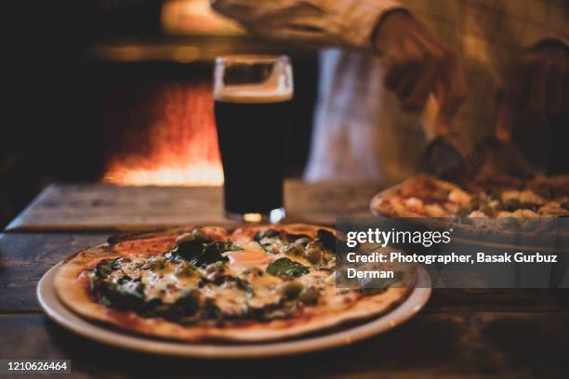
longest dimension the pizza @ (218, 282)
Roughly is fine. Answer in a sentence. In the real world, the longest dimension of the pizza @ (218, 282) is about 0.28 m.
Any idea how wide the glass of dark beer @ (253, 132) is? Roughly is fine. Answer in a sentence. The estimated width of the glass of dark beer @ (253, 132) is 0.07 m.
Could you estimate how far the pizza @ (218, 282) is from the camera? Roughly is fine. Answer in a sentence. Relative to the camera, the pizza @ (218, 282) sits at a depth of 0.83 m.
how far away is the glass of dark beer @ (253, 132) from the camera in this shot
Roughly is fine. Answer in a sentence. The camera sees the glass of dark beer @ (253, 132) at a depth of 1.08 m.
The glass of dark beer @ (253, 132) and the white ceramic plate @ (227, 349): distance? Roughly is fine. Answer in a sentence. A string stretched from the glass of dark beer @ (253, 132) to the white ceramic plate @ (227, 349) would measure 0.40 m.
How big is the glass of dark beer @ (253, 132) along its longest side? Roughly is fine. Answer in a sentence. The maximum extent of the glass of dark beer @ (253, 132) is roughly 0.18 m.
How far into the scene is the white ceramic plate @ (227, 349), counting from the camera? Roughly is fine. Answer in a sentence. The white ceramic plate @ (227, 349) appears at a camera distance of 0.73 m.
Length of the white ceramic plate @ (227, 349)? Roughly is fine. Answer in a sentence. The object referred to as the white ceramic plate @ (227, 349) is roughly 0.26 m long.
